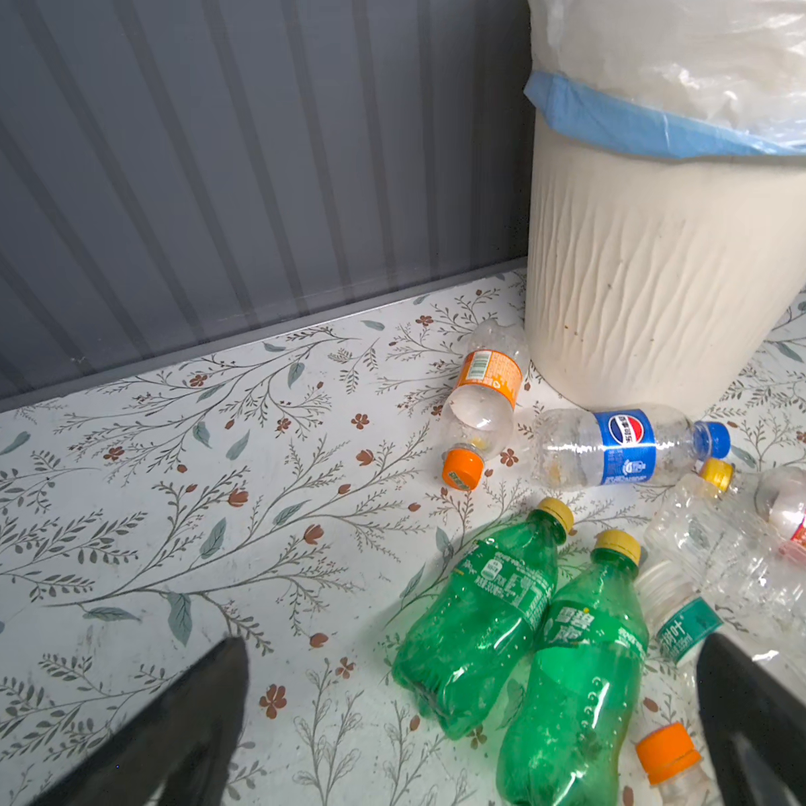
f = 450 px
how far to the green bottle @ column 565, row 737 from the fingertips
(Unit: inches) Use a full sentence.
The Euclidean distance from the gripper fingertips to the green bottle @ column 565, row 737 is 7.2 in.

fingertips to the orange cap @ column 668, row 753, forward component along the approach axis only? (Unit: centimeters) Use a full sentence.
The gripper's remaining advance to be level with the orange cap @ column 668, row 753 is 7.3 cm.

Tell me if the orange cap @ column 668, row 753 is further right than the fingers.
yes

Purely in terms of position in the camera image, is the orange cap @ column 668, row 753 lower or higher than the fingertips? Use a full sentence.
The orange cap @ column 668, row 753 is lower in the camera image.

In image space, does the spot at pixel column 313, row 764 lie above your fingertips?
No.

